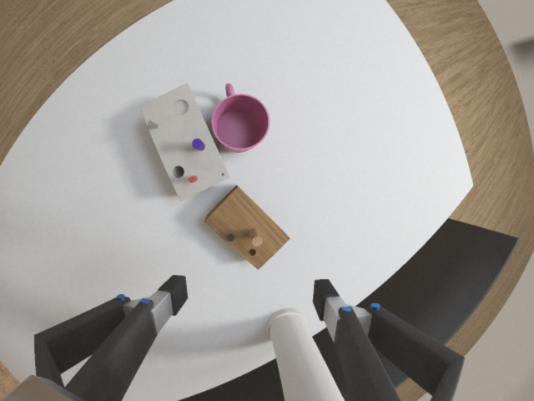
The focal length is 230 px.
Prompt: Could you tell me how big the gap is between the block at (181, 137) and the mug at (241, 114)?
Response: 0.005m

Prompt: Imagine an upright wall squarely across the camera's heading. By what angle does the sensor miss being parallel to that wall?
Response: 78 degrees

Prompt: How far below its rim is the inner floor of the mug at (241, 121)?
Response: 0.077m

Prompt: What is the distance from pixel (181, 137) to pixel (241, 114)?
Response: 0.127m

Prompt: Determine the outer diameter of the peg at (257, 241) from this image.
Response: 0.015m

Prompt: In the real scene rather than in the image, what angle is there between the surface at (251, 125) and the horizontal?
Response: 0 degrees

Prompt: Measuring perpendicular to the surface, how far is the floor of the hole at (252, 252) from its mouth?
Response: 0.014m

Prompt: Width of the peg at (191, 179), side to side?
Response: 0.009m

